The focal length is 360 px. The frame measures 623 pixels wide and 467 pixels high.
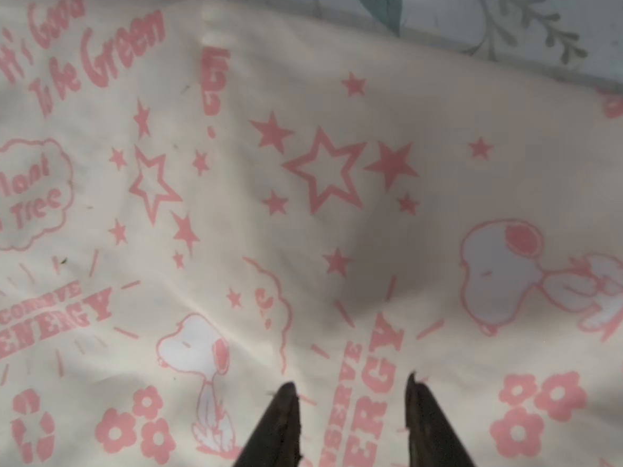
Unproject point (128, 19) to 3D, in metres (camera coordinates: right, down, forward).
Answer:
(-0.063, -0.070, 0.129)

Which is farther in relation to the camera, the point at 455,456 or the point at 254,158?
the point at 254,158

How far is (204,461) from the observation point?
15.5 centimetres

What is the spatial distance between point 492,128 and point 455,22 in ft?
0.119

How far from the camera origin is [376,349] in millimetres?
121

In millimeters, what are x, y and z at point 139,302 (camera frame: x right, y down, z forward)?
(-64, 24, 148)

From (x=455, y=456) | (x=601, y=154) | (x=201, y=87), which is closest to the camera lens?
(x=455, y=456)

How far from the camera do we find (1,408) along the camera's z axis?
0.581 feet

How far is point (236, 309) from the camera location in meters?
0.134

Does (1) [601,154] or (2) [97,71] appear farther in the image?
(2) [97,71]

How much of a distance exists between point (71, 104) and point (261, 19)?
7.5 centimetres

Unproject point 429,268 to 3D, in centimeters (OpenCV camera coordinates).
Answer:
(3.9, 1.1, 11.4)

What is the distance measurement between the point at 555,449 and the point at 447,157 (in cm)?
9.7

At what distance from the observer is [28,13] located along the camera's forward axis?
0.140 m

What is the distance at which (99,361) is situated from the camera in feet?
0.529

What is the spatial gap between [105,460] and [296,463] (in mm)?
120

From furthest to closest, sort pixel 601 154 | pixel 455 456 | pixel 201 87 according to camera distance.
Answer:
1. pixel 201 87
2. pixel 601 154
3. pixel 455 456

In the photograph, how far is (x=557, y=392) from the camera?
0.109 m

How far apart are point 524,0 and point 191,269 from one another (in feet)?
0.469

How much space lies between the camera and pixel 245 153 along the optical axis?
0.122m

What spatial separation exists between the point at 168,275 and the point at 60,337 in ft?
0.186

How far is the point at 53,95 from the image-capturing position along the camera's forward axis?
0.141m
